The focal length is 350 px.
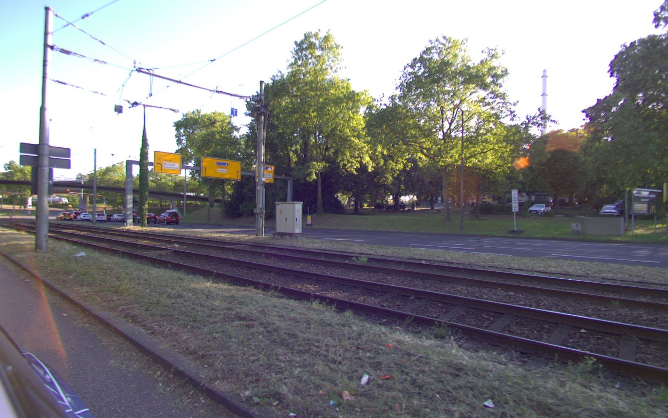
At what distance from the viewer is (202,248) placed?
14.9 meters

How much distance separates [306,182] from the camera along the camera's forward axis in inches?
1817

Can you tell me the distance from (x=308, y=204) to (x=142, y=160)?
22.0m

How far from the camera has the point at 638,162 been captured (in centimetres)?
2429

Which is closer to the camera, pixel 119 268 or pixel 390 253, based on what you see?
pixel 119 268

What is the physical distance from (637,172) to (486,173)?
495 inches

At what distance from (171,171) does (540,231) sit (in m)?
31.9

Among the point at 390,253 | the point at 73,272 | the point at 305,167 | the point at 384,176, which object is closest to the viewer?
the point at 73,272

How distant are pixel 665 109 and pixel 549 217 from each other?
704 inches

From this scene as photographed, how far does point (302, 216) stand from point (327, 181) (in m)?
31.5

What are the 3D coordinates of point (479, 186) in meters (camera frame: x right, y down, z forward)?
(16.52, -2.23, 38.06)

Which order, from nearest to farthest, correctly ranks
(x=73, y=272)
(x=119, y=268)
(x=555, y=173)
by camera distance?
(x=73, y=272) → (x=119, y=268) → (x=555, y=173)

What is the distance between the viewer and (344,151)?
37.8 meters

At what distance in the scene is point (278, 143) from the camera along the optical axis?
4541cm

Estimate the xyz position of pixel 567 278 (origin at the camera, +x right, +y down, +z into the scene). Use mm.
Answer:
(5505, 1587, 8004)

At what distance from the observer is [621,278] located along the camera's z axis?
7645 mm

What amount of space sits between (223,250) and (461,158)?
74.6ft

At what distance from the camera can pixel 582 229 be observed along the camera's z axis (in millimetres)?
23143

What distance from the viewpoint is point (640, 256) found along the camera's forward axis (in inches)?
506

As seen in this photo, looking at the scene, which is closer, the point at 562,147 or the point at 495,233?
the point at 495,233

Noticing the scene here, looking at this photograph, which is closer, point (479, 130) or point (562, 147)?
point (479, 130)

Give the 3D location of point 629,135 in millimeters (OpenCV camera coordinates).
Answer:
(20266, -4722, 23425)

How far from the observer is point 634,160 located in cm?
2430
